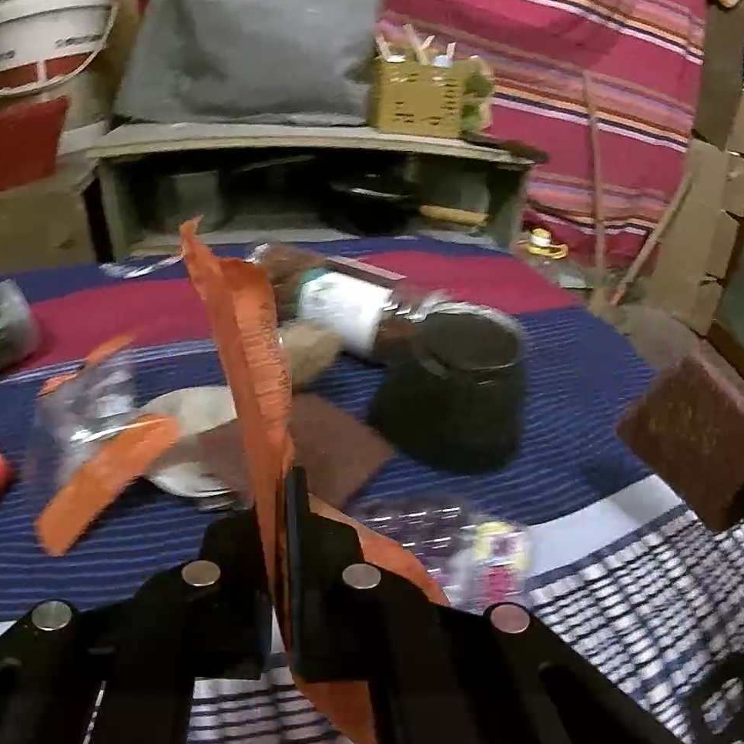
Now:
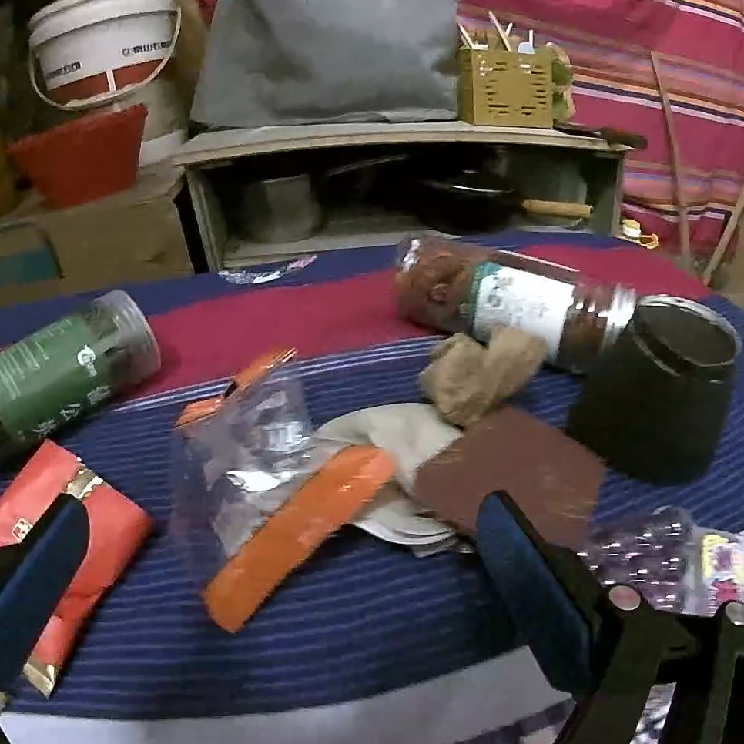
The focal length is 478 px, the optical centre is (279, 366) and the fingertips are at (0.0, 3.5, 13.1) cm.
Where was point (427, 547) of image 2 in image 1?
[208, 500]
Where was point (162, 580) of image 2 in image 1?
[14, 515]
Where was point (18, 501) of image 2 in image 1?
out of view
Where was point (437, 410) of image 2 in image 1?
[236, 393]
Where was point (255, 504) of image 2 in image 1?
[77, 457]
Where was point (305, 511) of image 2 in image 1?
[108, 463]
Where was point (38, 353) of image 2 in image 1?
out of view
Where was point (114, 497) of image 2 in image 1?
out of view
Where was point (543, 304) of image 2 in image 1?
[359, 306]
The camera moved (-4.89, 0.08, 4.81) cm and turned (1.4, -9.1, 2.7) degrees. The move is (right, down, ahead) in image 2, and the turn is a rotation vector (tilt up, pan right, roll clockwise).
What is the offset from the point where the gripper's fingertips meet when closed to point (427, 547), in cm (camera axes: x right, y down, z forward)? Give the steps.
Same point in image 1: (208, 500)
Lens distortion: too large to triangulate
Estimated depth ≈ 16.3 cm
Right of the camera ≈ 5.5 cm
Down from the camera ≈ 6.7 cm
Offset = (right, down, depth) - fingertips = (5.5, 6.7, 16.3) - (0.0, 3.5, 13.1) = (5.5, 3.2, 3.2) cm
Is that point where the fingertips would close? no
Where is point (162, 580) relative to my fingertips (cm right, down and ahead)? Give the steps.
Same point in image 1: (14, 515)
Lens distortion: too large to triangulate
Estimated depth ≈ 17.4 cm
Right of the camera ≈ -4.7 cm
Down from the camera ≈ 8.6 cm
Offset = (right, down, depth) - fingertips = (-4.7, 8.6, 17.4) - (0.0, 3.5, 13.1) = (-4.7, 5.1, 4.3) cm
Is that point where the fingertips would close? no
